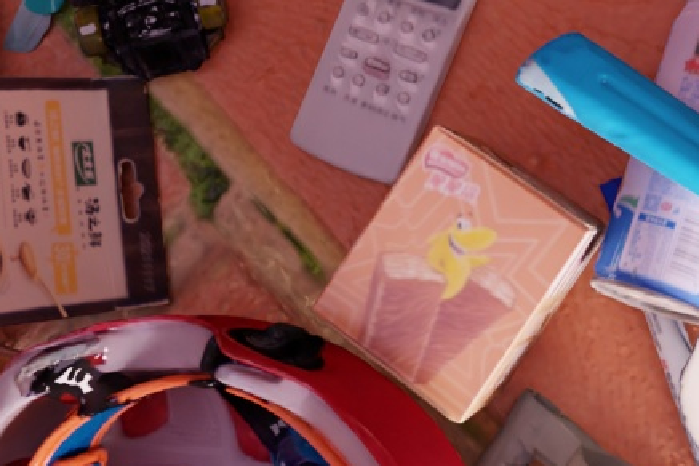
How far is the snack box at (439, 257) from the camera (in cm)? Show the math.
Opposite edges: (525, 175), (390, 372)
Actual span ≈ 10.2 cm
Span in pixels = sqrt((525 - 390)^2 + (372 - 175)^2) = 239 px
Focal length ≈ 1470 px
Depth = focal length * actual span / span in pixels = 1470 * 10.2 / 239 = 62.7 cm
